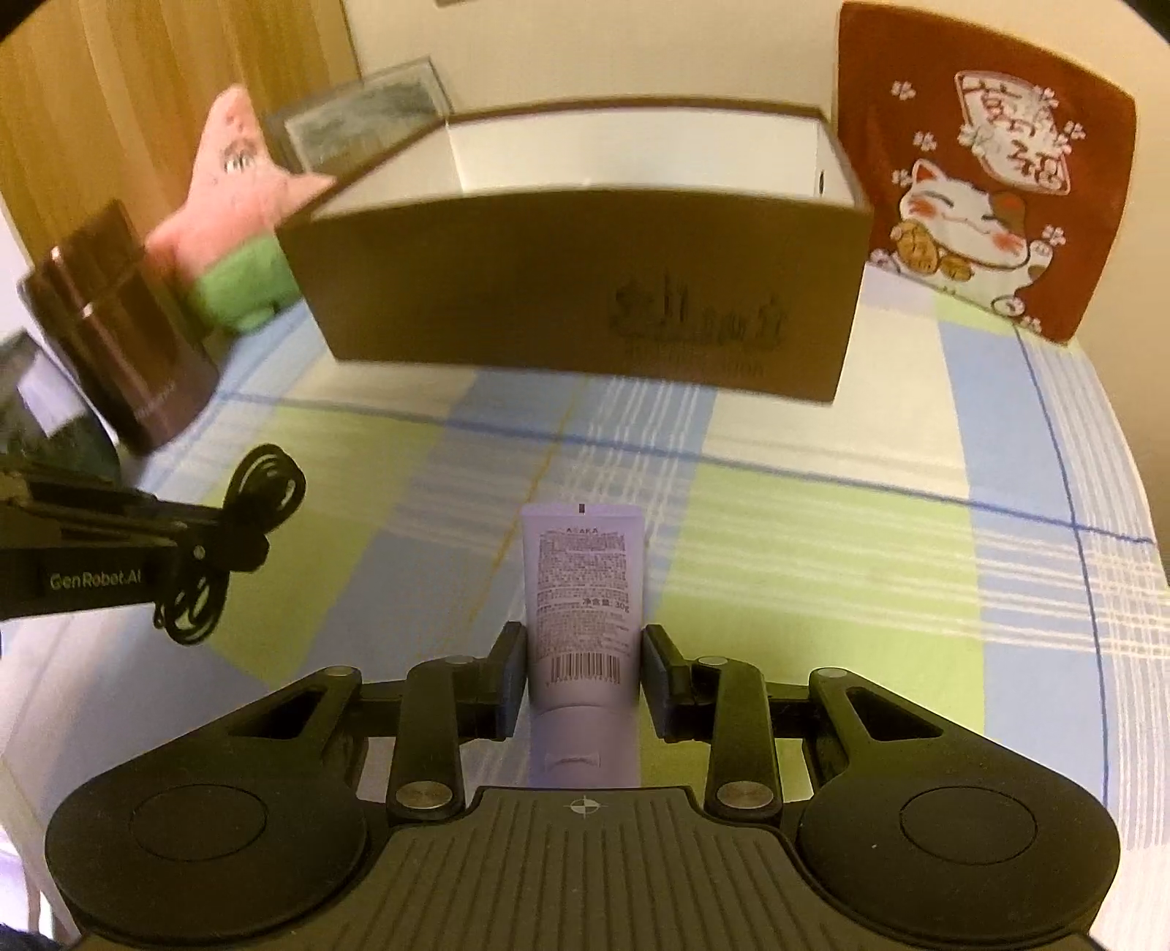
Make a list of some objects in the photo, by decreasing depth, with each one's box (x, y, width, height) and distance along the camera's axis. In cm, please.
- framed picture: [263, 58, 189, 118]; 47.1 cm
- pink starfish plush toy: [146, 86, 187, 245]; 35.1 cm
- brown cardboard box: [279, 99, 592, 302]; 22.3 cm
- plaid tablecloth: [0, 270, 1170, 681]; 22.1 cm

